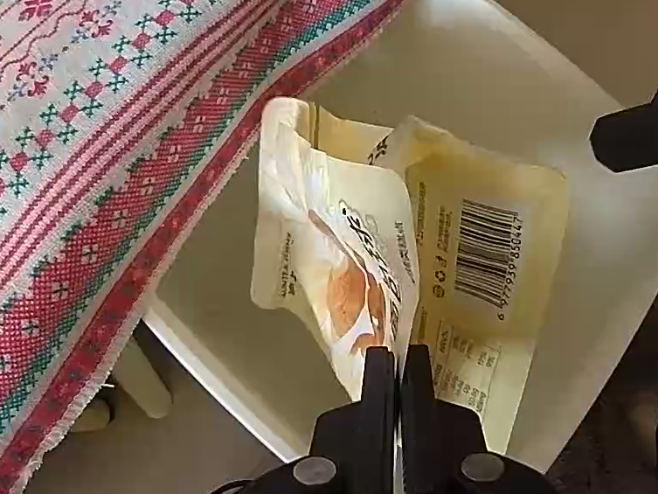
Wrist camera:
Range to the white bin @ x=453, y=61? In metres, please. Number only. 0.297
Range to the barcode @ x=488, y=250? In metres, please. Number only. 0.142
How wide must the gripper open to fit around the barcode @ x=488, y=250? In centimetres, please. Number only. 1.7
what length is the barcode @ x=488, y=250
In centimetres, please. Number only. 2.5
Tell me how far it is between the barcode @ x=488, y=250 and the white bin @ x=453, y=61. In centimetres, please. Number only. 18.5
